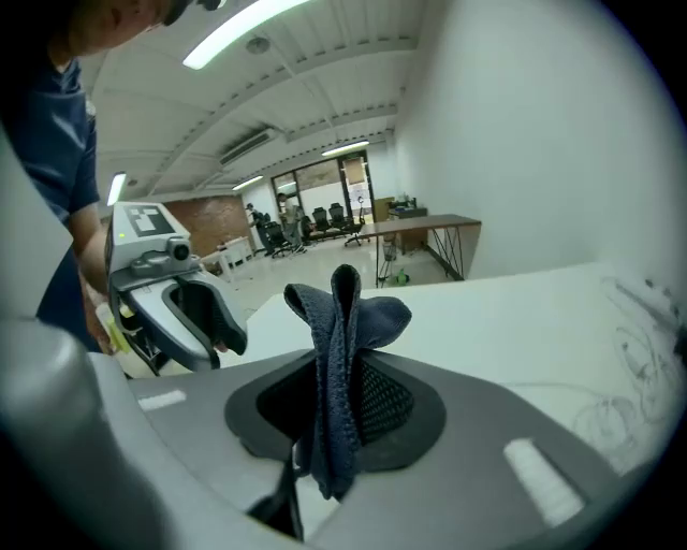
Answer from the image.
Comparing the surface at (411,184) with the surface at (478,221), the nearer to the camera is the surface at (478,221).
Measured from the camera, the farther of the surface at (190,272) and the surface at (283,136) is the surface at (283,136).
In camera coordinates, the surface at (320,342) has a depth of 3.6 in.
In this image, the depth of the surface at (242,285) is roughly 119.8 in.
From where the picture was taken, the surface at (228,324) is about 4.9 in away.
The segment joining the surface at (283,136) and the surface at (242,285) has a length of 127.0 in.
